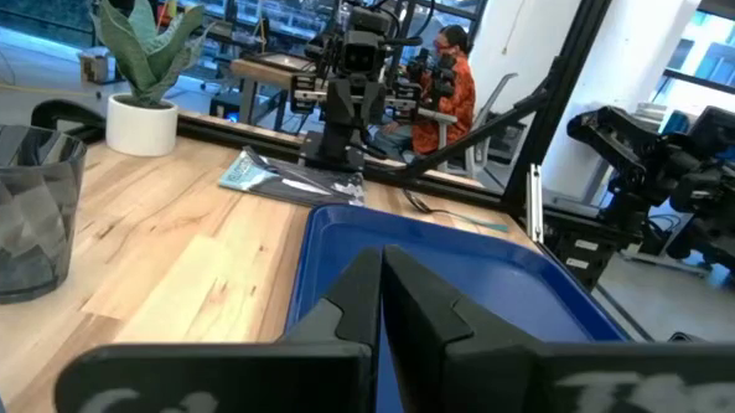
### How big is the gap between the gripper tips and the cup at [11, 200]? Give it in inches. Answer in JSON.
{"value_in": 10.5}

